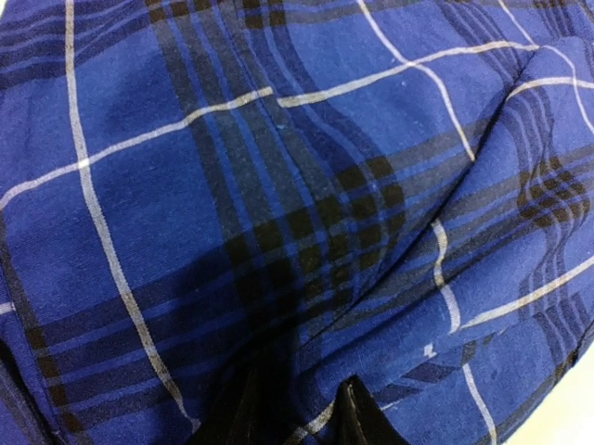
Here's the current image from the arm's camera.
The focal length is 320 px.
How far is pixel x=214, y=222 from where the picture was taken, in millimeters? Close to 86mm.
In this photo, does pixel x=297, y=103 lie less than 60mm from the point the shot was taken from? no
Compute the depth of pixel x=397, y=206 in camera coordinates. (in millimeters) I'd say 96mm.
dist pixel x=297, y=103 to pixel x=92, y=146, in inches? Roughly 2.7in.
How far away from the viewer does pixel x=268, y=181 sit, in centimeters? Its depth is about 9.1cm.
